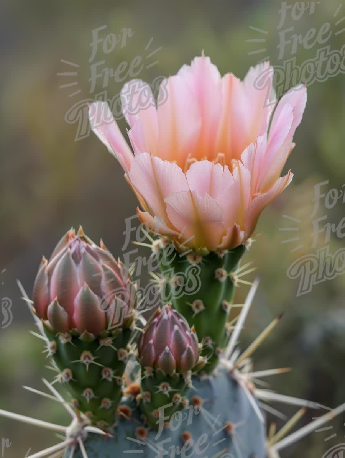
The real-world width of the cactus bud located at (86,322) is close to 0.03 metres.
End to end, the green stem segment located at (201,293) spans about 0.04 metres.
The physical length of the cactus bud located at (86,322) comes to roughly 0.06 metres.
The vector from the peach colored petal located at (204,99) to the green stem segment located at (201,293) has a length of 0.07 metres.
